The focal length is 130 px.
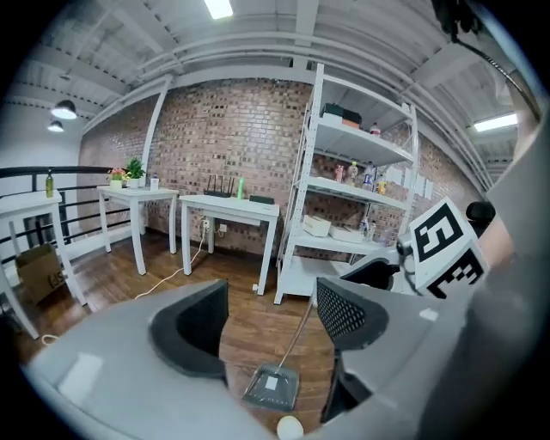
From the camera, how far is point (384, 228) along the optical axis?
1.476m

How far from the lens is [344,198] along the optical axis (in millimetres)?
1421

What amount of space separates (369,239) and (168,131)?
278.7 cm

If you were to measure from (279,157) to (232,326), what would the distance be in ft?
5.210

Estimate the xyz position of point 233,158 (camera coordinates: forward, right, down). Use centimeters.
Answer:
(138.0, -47.4, -68.8)

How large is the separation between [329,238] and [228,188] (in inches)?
47.06

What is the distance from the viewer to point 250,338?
64.0 centimetres

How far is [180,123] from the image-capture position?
128.7cm

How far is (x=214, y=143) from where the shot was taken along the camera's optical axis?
1348mm

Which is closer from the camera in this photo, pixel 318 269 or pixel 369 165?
pixel 369 165

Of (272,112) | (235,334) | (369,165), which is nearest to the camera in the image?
(235,334)

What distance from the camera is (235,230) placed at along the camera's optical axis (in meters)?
1.532

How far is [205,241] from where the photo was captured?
157.0cm

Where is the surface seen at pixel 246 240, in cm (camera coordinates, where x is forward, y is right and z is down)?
(154.9, -34.6, 26.7)

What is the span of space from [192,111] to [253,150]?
1075 mm

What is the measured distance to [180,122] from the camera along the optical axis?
1.285 meters

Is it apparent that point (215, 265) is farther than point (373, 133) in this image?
Yes

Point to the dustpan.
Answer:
(270,385)
